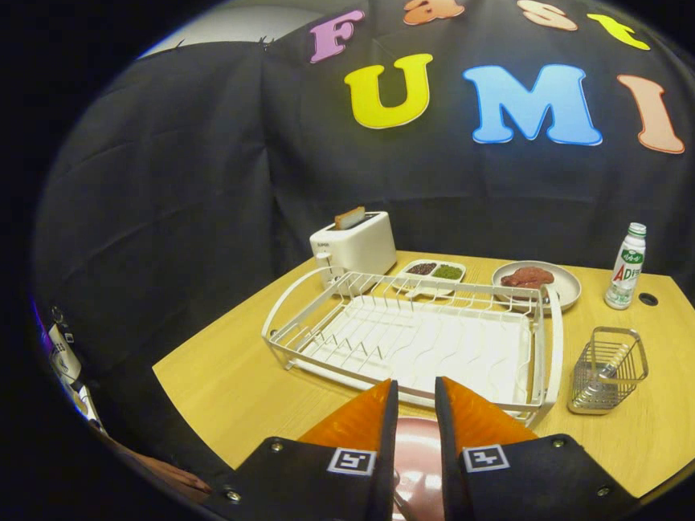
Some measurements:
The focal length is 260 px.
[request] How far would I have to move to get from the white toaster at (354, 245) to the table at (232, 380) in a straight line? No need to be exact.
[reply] ~412 mm.
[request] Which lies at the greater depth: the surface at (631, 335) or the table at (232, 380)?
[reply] The table at (232, 380).
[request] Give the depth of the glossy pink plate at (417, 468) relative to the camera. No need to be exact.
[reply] ~187 mm.
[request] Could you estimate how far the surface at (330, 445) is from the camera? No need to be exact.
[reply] ~75 mm.
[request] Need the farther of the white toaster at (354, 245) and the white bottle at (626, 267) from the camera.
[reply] The white toaster.
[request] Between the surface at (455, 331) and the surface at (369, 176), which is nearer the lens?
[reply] The surface at (455, 331).
